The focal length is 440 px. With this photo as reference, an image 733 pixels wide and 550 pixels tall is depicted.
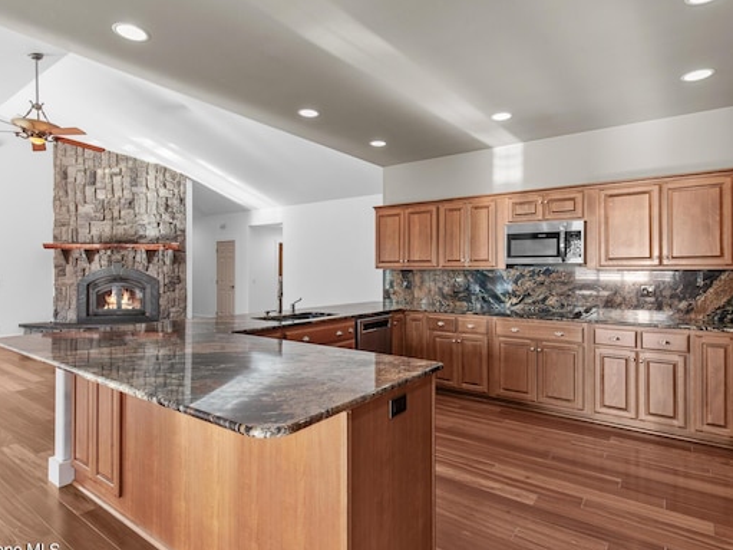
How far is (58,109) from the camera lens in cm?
732

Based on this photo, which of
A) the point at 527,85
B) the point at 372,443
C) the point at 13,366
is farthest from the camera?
the point at 13,366

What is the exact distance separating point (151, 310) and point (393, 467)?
8319mm

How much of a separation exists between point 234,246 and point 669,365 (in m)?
9.67

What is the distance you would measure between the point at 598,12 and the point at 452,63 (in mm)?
859

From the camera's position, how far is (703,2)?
2.09 meters

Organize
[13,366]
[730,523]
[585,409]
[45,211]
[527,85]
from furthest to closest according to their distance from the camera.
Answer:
[45,211], [13,366], [585,409], [527,85], [730,523]

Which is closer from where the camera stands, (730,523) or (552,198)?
(730,523)

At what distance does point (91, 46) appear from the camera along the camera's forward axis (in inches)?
104

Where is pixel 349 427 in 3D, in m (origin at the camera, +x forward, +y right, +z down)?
(1.43, -0.05, 0.49)

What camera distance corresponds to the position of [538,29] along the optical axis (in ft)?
7.76

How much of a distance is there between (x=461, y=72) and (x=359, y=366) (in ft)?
6.96

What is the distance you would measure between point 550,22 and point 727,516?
278cm

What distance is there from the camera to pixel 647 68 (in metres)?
2.82

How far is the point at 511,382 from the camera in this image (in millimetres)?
4095

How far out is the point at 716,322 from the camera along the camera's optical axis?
351 cm

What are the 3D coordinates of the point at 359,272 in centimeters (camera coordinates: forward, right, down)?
(811, -13, -5)

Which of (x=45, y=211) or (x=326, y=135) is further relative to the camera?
(x=45, y=211)

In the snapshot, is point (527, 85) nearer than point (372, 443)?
No

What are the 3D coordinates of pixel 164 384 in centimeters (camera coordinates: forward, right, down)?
(161, -73, 39)

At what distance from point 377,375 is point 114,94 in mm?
6720

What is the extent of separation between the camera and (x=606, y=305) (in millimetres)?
4056

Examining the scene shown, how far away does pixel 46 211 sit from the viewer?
798cm
